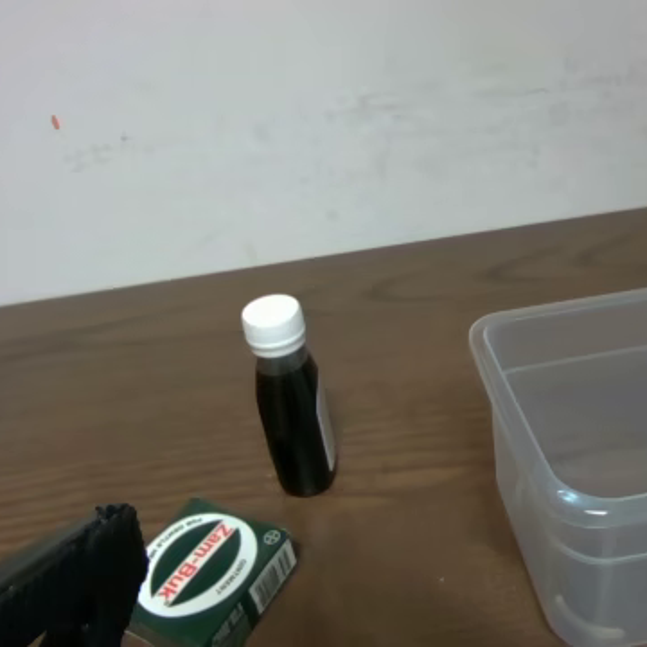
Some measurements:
Question: The white cap at (270, 315) stays where it is. Does the green Zam-Buk box at (223, 559) need to move up or down in the image to get there?
(1) down
(2) up
Answer: 2

Question: Looking at this image, is the white cap at (270, 315) too wide for a gripper whose fingers open to 1.5 cm?
(1) Yes
(2) No
Answer: 1

